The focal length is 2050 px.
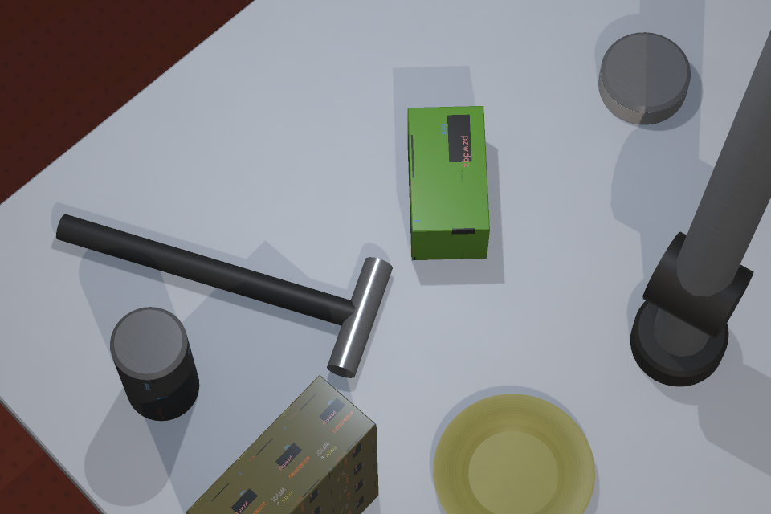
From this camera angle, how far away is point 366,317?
185.5cm

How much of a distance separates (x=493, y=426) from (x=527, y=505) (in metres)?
0.078

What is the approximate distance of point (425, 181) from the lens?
1.857m

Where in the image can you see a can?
[155, 363]

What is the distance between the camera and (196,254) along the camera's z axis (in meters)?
1.882

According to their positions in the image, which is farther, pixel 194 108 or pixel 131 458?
pixel 194 108

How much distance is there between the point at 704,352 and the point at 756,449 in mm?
98

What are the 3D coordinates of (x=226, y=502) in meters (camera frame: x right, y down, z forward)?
(-0.124, 0.192, 1.603)

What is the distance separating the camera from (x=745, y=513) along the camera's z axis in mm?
1809

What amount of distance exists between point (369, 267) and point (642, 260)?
254mm

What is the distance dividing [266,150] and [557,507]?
1.444ft

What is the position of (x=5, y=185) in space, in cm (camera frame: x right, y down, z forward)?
(-54.6, -10.3, 294.8)

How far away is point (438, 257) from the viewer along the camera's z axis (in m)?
1.897

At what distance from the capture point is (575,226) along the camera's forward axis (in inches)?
75.39

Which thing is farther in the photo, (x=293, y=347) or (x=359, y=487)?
(x=293, y=347)

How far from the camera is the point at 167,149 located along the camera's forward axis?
1.947 metres

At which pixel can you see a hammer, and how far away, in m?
(250, 284), 1.868 m

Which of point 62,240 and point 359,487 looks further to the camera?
point 62,240

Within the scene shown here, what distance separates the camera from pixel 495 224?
1916 mm
